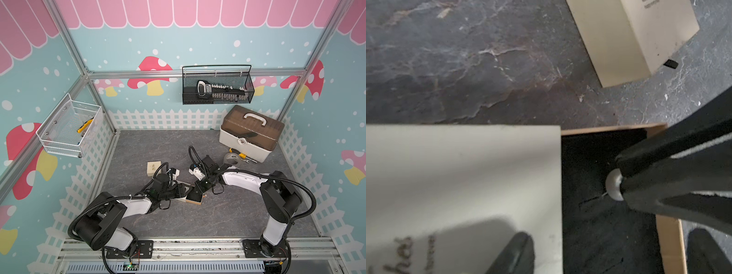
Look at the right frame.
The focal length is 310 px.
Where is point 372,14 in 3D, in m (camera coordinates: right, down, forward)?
(-0.060, -0.041, 0.117)

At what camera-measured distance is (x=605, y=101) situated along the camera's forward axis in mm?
185

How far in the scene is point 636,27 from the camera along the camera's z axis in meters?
0.149

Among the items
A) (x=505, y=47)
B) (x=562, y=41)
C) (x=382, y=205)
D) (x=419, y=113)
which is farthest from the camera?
(x=562, y=41)

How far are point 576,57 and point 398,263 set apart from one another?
0.392ft

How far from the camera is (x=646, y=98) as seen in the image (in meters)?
0.210

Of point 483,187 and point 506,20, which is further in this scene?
point 506,20

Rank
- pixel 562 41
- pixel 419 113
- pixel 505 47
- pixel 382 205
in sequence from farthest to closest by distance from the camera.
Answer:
1. pixel 562 41
2. pixel 505 47
3. pixel 419 113
4. pixel 382 205

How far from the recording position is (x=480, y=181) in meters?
0.100

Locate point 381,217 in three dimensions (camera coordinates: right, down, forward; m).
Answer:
(-0.037, 0.016, 0.086)

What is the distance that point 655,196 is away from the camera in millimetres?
124

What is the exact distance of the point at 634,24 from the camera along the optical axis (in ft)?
0.489

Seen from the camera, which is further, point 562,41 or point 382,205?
point 562,41

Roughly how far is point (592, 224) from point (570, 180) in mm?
22

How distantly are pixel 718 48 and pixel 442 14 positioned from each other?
0.277m

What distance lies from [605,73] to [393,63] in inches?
4.05

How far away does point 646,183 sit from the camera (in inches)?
4.81

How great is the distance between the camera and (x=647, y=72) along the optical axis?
6.07 inches

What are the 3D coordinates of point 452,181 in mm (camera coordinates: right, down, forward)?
(-25, 10, 95)

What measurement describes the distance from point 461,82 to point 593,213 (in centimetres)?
7.8

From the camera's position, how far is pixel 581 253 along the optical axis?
0.142m

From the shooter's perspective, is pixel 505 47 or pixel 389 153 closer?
pixel 389 153
